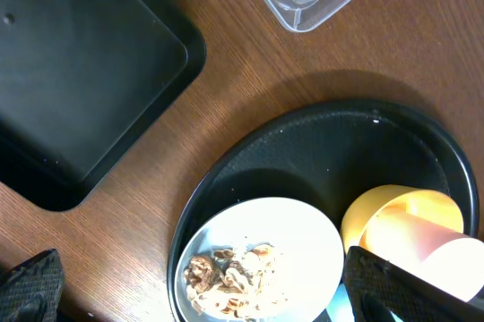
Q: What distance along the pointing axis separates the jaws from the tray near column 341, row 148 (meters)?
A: It's 0.208 meters.
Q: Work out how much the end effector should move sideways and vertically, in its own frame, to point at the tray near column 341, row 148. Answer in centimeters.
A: Go 14.2 centimeters to the right and 4.8 centimeters down.
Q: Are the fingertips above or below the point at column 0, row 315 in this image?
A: In the image, the fingertips are above the point at column 0, row 315.
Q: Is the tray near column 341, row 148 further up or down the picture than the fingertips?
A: In the picture, the tray near column 341, row 148 appears further up.
